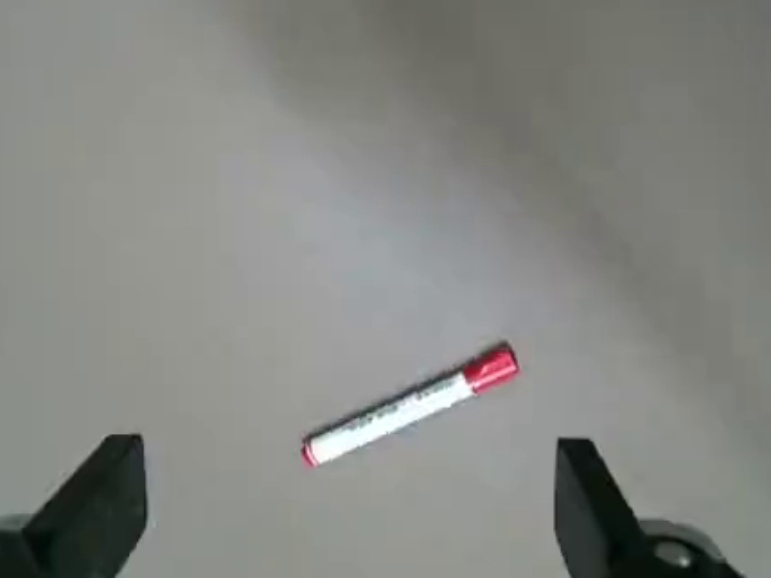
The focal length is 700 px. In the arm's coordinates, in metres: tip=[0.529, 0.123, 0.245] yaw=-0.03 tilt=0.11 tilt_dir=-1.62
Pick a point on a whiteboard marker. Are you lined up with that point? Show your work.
Whiteboard marker: at (498, 365)
Going straight down, the gripper lands at: (384, 208)
Offset right in the picture: about 0.067 m
Offset up in the picture: about -0.097 m
Picture right, in the arm's axes = (cos(yaw), sin(yaw)) = (cos(-0.03), sin(-0.03)) = (1.000, -0.030)
Picture up, in the arm's axes = (-sin(yaw), cos(yaw)) = (0.030, 1.000)
Move = offset right * picture right + offset up * picture up = 0.067 * (1.000, -0.030) + (-0.097) * (0.030, 1.000) = (0.064, -0.099) m
Goal = tip + move = (0.529, 0.123) + (0.064, -0.099) = (0.593, 0.024) m
Distance to move = sqrt(0.064^2 + (-0.099)^2) = 0.118 m
Lined up (within 0.02 m)? 0.118 >= 0.02, so no
